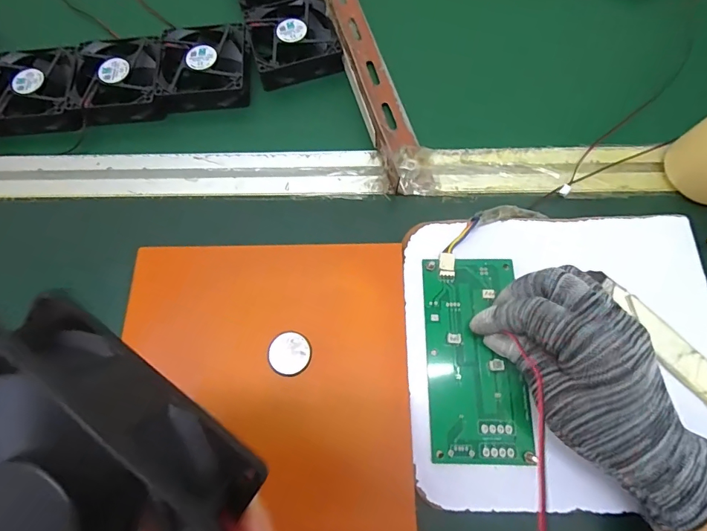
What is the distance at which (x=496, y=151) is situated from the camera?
367 millimetres

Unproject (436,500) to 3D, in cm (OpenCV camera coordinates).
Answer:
(5.1, 14.5, 27.3)

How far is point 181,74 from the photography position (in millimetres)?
379

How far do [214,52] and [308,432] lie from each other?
337mm

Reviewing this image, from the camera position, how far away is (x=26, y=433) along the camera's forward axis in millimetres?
106

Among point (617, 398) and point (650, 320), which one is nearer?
point (617, 398)

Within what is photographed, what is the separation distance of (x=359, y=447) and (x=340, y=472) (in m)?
0.018

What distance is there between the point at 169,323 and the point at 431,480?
0.207 m

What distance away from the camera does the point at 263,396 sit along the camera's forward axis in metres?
0.284

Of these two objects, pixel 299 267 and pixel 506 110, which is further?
pixel 506 110

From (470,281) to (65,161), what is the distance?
367 millimetres

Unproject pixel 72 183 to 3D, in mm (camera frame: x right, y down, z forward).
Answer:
(-251, -74, 372)

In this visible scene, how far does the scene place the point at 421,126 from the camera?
0.510 metres

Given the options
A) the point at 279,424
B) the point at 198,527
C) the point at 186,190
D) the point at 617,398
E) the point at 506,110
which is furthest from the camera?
the point at 506,110

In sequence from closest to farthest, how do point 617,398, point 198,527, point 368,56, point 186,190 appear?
1. point 198,527
2. point 617,398
3. point 186,190
4. point 368,56

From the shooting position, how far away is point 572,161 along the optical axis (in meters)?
0.362

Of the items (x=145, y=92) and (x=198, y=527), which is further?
(x=145, y=92)

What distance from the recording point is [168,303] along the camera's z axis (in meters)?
0.309

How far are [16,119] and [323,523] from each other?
0.430 m

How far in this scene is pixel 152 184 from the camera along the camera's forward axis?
36.8 centimetres

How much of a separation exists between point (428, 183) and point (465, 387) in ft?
0.540

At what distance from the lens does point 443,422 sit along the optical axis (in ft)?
0.939

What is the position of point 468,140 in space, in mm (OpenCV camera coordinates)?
(142, -155, 524)
